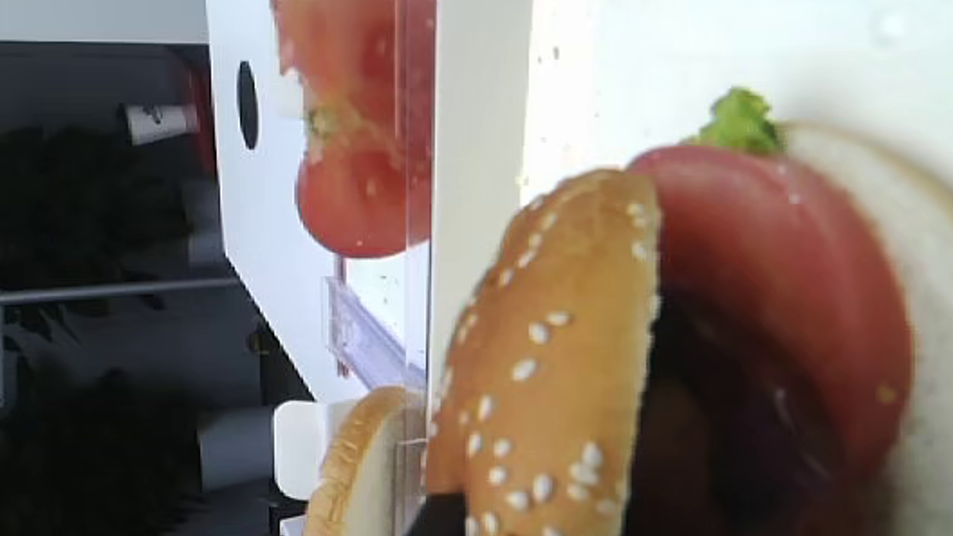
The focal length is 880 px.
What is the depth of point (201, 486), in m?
3.583
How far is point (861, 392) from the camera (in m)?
0.123
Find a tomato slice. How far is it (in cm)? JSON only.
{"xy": [762, 239], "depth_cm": 12.9}
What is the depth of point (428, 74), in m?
0.240
